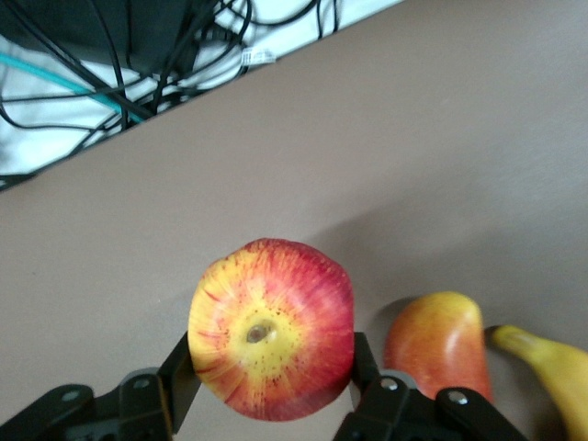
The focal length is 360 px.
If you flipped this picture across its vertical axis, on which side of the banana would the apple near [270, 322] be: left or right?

Right.

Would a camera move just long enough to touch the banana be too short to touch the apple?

No.

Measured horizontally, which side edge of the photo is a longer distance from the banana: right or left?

Left.

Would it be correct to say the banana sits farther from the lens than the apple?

Yes.

